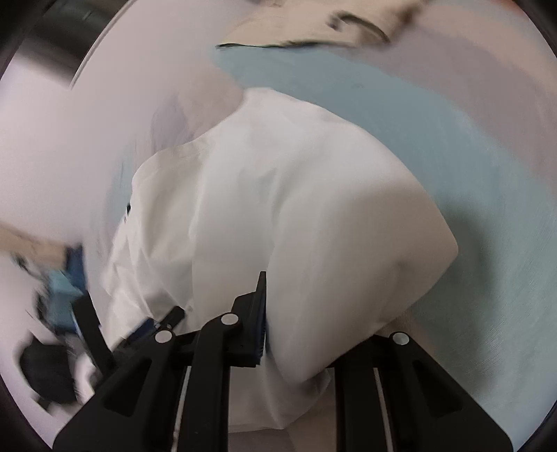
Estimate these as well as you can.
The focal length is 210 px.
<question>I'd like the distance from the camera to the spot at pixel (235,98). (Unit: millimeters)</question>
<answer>343 mm</answer>
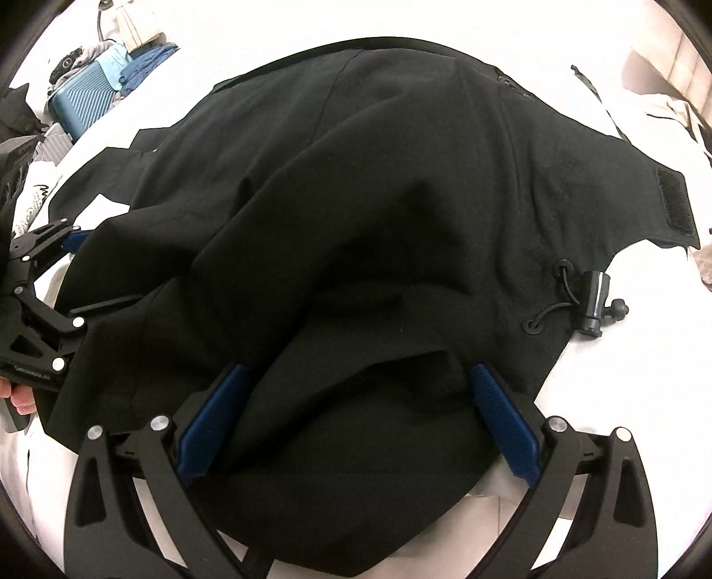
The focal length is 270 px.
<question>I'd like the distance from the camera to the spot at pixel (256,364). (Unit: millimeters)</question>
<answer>103 mm</answer>
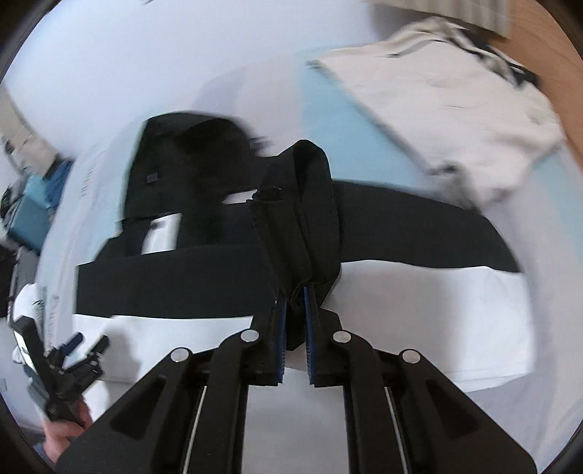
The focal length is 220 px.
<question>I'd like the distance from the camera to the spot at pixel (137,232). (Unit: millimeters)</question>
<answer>321 mm</answer>
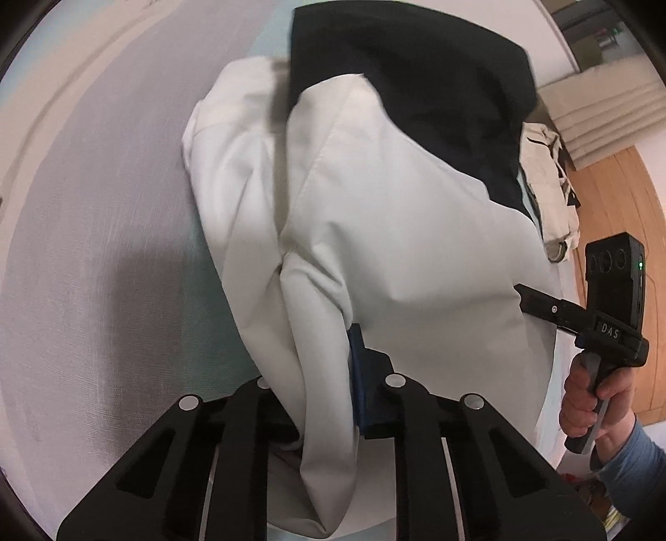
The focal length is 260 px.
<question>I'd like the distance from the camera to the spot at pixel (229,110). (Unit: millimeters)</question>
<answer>128 mm</answer>
